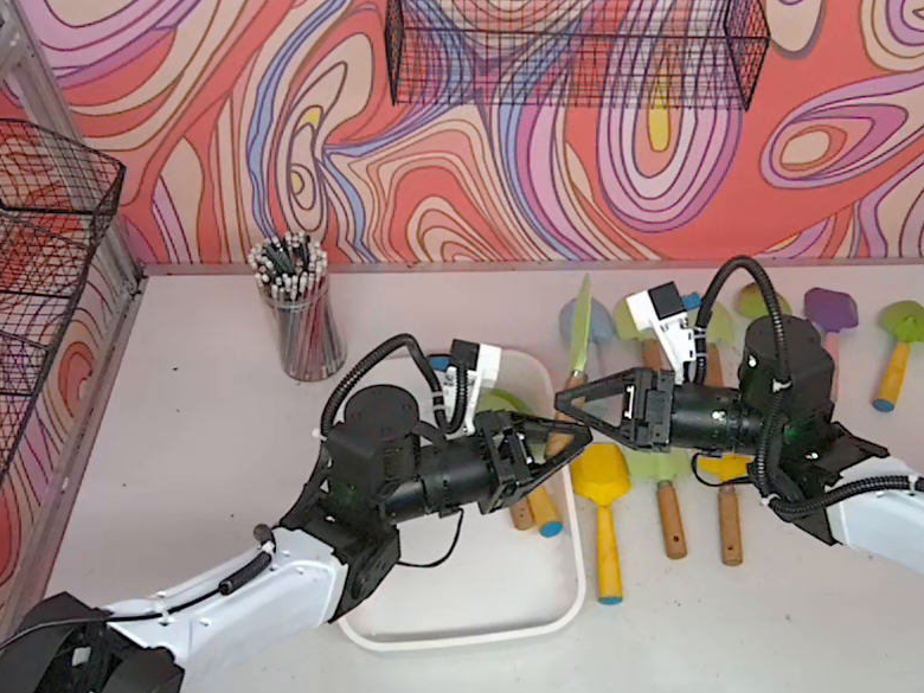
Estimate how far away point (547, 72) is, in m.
1.045
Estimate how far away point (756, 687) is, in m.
0.868
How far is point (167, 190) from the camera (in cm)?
116.2
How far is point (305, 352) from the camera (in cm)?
106.3
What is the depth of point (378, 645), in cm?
82.0
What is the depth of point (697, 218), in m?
1.211
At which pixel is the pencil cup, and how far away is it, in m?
(290, 267), 0.972 m
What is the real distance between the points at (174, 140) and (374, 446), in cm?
66.8
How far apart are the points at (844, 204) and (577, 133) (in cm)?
39.3
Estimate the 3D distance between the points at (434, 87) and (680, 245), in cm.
42.0
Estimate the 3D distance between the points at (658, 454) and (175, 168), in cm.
77.3
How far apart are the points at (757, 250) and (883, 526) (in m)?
0.717
